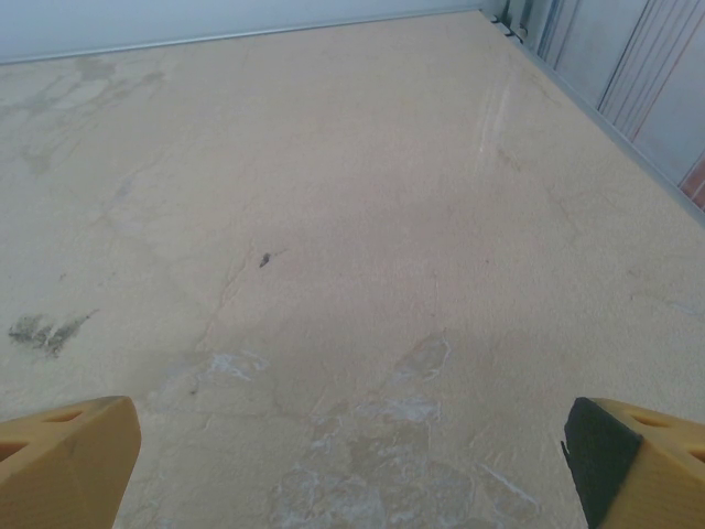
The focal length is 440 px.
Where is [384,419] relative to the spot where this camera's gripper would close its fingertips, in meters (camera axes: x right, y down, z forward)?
(0.012, 0.025, 0.067)

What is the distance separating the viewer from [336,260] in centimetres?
21.0

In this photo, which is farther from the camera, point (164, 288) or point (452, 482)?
point (164, 288)

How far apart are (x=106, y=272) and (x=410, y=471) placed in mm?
164

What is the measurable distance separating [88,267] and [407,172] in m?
0.174

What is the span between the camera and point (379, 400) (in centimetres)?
16.6

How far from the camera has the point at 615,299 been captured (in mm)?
193

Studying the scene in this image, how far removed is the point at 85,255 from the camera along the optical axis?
0.704ft

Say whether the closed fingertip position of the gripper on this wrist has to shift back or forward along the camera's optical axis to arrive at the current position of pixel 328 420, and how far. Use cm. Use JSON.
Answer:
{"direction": "forward", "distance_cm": 6.7}

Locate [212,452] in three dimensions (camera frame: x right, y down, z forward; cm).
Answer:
(-4.9, 6.8, 15.4)

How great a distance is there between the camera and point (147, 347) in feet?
0.595

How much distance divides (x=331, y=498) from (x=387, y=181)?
0.163 metres

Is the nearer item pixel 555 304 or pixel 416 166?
pixel 555 304

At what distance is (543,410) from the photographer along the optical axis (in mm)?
162

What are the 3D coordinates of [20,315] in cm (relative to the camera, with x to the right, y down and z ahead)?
(-14.7, 2.4, 19.2)

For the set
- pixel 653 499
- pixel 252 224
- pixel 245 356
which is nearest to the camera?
pixel 653 499

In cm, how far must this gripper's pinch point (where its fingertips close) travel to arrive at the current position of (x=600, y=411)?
4.9

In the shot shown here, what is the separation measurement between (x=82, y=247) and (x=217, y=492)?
14.4 centimetres

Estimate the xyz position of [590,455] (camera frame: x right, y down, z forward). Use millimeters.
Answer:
(48, 39, 86)

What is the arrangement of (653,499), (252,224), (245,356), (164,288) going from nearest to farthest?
(653,499) → (245,356) → (164,288) → (252,224)

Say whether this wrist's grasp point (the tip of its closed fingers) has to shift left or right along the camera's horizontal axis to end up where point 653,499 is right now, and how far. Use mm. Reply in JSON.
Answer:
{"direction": "right", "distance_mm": 48}

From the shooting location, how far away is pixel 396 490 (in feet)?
0.477

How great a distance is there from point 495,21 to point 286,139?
284 millimetres

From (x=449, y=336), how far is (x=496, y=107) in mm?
185

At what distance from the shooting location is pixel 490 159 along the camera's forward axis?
0.258m

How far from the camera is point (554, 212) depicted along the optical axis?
229mm

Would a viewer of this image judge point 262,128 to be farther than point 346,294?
Yes
